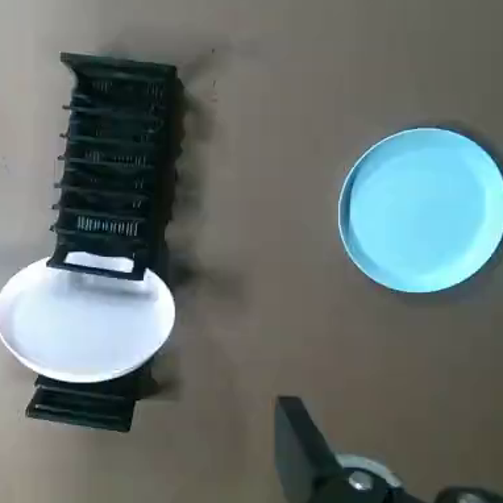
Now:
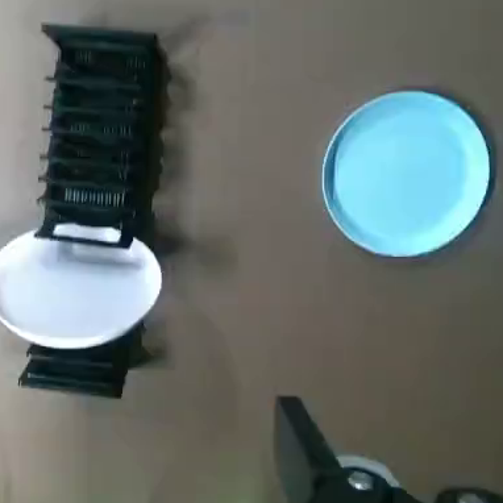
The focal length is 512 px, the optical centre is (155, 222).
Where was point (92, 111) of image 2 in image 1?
[108, 140]
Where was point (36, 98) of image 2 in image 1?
[52, 125]
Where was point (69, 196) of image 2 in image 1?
[81, 225]
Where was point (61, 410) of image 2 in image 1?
[68, 442]
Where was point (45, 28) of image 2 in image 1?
[63, 57]
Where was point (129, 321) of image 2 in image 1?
[141, 357]
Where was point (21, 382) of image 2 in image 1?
[28, 412]
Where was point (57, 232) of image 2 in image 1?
[69, 261]
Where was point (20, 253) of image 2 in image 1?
[31, 282]
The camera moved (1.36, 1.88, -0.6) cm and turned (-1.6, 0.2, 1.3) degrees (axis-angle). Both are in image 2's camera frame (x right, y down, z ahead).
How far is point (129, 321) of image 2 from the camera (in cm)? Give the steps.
In image 1: (141, 357)
Lens distortion: small
Without the rotation = (141, 357) rotated by (1.6, -0.2, -1.3) degrees = (142, 342)
Shift in y = 342 - 321 = 21 px
Pixels from centre = 342 - 222 = 120 px
Depth = (focal length * move down - pixels from centre * move ahead) / shift = (512 * 1.88 - 120 * (-0.6)) / 21 = (962.56 - (-72)) / 21 = 1034.56 / 21 = 49.3 cm
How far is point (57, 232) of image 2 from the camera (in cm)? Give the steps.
In image 1: (69, 261)
Lens distortion: small
Without the rotation = (69, 261) rotated by (1.6, -0.2, -1.3) degrees = (68, 249)
Shift in y = 249 - 232 = 17 px
Pixels from centre = 249 - 222 = 27 px
Depth = (focal length * move down - pixels from centre * move ahead) / shift = (512 * 1.88 - 27 * (-0.6)) / 17 = (962.56 - (-16.2)) / 17 = 978.76 / 17 = 57.6 cm
